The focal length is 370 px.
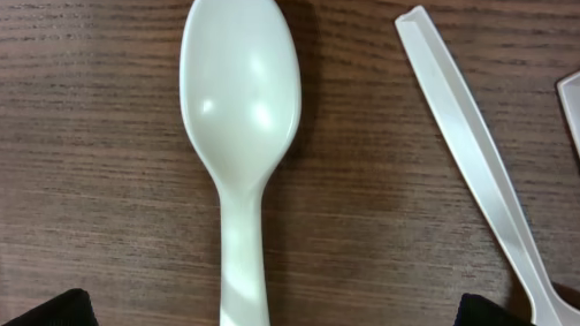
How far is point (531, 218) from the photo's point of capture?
0.393 ft

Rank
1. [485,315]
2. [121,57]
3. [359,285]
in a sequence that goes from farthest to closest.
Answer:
1. [359,285]
2. [121,57]
3. [485,315]

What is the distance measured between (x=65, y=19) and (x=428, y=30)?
10.1cm

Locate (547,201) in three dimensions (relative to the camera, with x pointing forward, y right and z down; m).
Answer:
(0.118, 0.079, 0.012)

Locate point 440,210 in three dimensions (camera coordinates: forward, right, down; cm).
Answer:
(12.0, 4.7, 1.5)

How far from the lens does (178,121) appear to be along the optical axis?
11.3 cm

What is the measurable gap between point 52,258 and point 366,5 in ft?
0.443

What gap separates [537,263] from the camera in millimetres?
122

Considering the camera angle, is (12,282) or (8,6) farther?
(12,282)

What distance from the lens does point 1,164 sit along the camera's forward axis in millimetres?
119

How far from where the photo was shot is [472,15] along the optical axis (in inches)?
3.96

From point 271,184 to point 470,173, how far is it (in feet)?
0.198

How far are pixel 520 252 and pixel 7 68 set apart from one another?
0.169m

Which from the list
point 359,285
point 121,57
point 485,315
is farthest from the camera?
point 359,285

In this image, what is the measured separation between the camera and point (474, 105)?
0.108 m

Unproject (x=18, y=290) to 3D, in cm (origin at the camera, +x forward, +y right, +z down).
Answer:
(13.7, -10.4, 4.9)

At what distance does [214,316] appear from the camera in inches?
5.40

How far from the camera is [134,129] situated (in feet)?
0.373

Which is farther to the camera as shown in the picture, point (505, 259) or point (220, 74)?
point (505, 259)

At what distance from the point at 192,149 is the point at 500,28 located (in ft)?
0.303

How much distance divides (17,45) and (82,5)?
2.4cm

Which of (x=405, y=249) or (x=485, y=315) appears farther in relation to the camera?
(x=405, y=249)

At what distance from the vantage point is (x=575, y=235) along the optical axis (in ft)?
0.398
